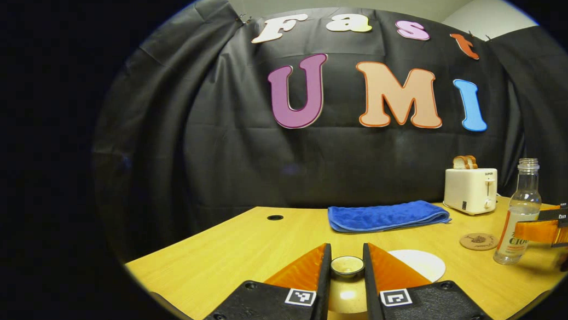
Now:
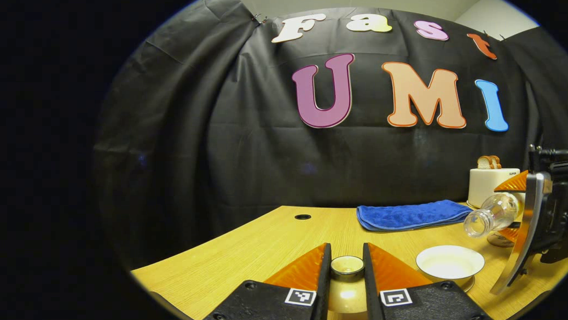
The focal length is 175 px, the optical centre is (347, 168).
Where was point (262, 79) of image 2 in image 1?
[240, 79]
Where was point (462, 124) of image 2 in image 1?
[438, 123]
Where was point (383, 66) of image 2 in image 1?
[358, 65]
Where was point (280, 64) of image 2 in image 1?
[258, 64]
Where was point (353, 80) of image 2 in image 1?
[326, 80]
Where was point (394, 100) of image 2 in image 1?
[367, 100]
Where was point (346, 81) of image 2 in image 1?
[318, 82]
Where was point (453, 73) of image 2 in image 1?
[431, 72]
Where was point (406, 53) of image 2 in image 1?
[384, 53]
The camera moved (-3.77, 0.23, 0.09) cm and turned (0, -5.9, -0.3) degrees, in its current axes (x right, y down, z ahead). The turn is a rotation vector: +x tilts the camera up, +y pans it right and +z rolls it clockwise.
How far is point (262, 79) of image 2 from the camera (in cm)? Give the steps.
Match in image 1: (240, 79)
Lens distortion: too large to triangulate
Estimated depth ≈ 62.8 cm
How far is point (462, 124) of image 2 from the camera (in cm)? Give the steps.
Match in image 1: (438, 123)
Lens distortion: too large to triangulate
Estimated depth ≈ 57.9 cm
